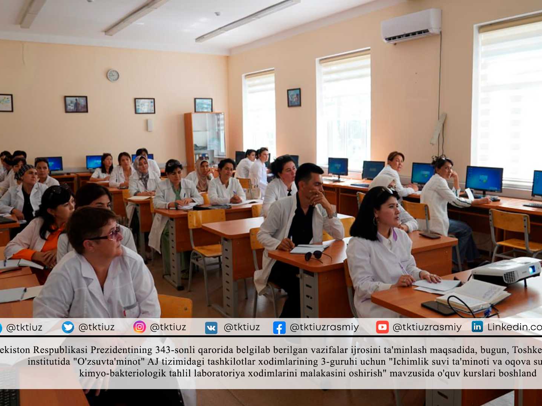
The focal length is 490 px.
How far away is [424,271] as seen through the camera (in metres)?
2.70

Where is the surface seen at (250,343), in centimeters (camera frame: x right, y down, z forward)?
(-14, 97, 340)

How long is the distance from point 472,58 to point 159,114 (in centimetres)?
690

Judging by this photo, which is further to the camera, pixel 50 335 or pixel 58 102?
pixel 58 102

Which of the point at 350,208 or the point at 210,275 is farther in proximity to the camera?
the point at 350,208

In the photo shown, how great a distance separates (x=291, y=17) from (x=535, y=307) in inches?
285

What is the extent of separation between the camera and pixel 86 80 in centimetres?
1006

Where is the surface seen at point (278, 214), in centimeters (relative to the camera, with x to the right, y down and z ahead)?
(6, 9, 365)

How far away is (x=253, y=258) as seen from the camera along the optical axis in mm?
4061

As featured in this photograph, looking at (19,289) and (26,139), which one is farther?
(26,139)

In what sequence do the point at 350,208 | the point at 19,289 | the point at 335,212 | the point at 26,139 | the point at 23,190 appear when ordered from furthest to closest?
the point at 26,139 > the point at 350,208 > the point at 23,190 > the point at 335,212 > the point at 19,289

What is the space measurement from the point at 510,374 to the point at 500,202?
382 cm

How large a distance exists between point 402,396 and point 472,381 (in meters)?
0.78

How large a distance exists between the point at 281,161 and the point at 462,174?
2943 mm

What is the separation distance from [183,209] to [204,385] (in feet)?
8.18

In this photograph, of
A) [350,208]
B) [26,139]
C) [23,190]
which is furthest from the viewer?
[26,139]

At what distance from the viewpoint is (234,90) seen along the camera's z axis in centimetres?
1149

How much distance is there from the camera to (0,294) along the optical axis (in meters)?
2.59

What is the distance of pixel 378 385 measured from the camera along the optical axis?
118 inches

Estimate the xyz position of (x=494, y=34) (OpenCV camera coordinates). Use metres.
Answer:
(2.77, -2.10, 6.03)

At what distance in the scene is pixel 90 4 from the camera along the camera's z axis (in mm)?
7401

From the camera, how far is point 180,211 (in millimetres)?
5177

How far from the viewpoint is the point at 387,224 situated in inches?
110
